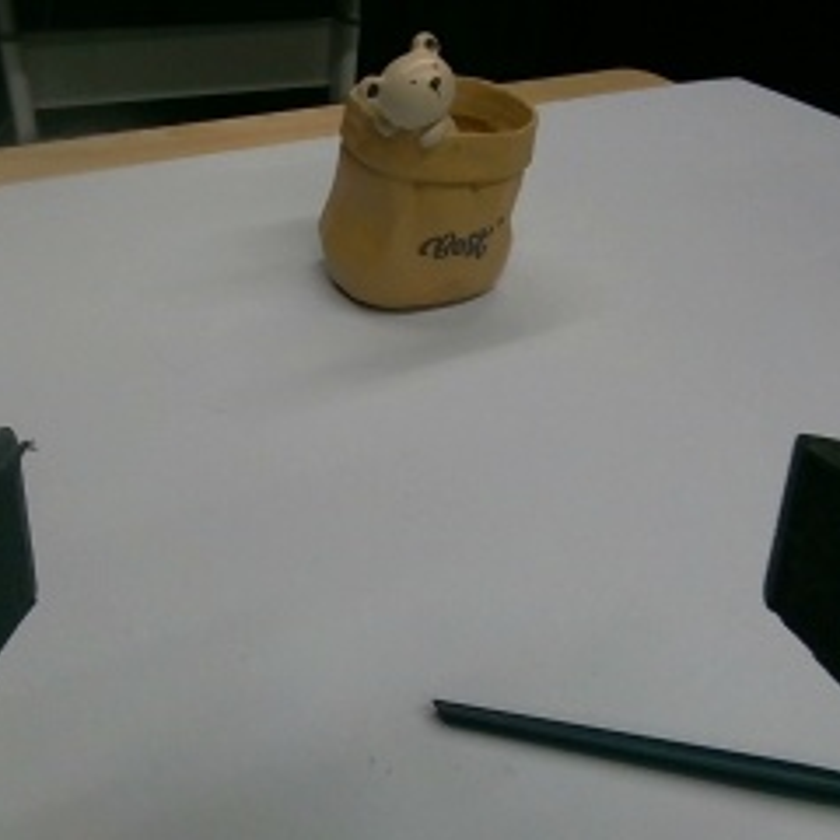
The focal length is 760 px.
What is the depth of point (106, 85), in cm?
163.1
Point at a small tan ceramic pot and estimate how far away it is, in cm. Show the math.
Location: (414, 218)
Endpoints: (337, 173), (508, 212)
Size in pixels = √((508 - 337)² + (212 - 173)²) = 175 px
Real size ≈ 7.1 cm
Distance = focal length · real size / size in pixels = 760 · 7.1 / 175 = 30.8 cm
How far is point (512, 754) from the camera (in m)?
0.185
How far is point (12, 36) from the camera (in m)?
1.463
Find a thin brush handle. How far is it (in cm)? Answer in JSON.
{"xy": [792, 778], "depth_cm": 18.2}
